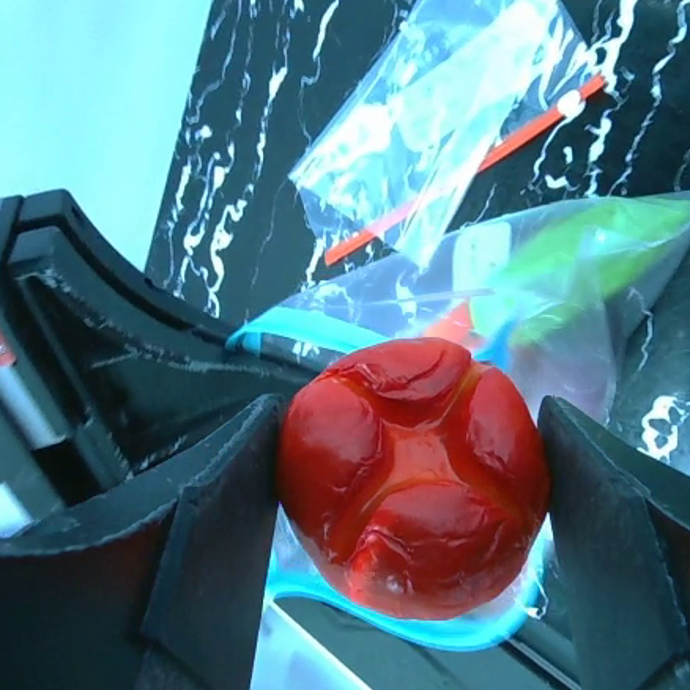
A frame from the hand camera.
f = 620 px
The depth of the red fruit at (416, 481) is 11.9 centimetres.
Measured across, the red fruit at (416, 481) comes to 5.4 centimetres.
